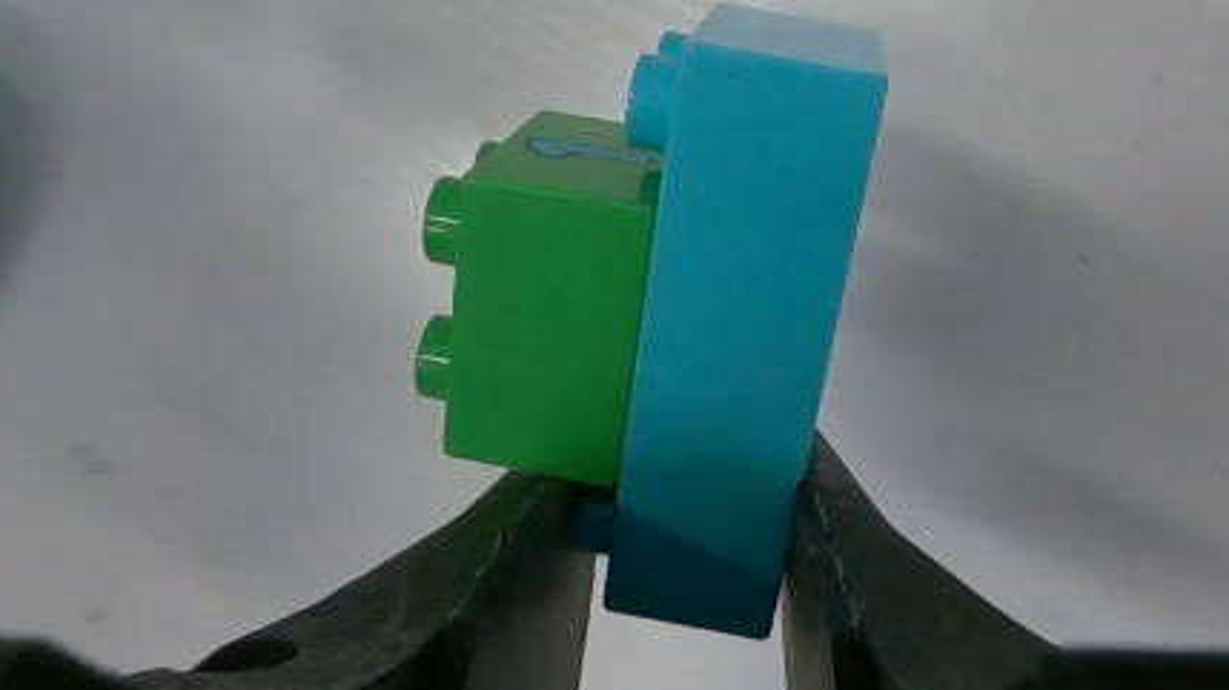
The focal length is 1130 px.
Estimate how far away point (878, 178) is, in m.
0.212
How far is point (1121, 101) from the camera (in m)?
0.201
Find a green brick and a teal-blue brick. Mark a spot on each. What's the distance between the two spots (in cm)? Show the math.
Green brick: at (540, 339), depth ≈ 11.2 cm
Teal-blue brick: at (746, 322), depth ≈ 10.9 cm
Difference in the image plane ≈ 2.1 cm
Depth difference = 11.2 - 10.9 = 0.3 cm
Total distance = √(difference in the image plane² + depth difference²) = √(2.1² + 0.3²) = 2.1 cm
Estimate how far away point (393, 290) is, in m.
0.239
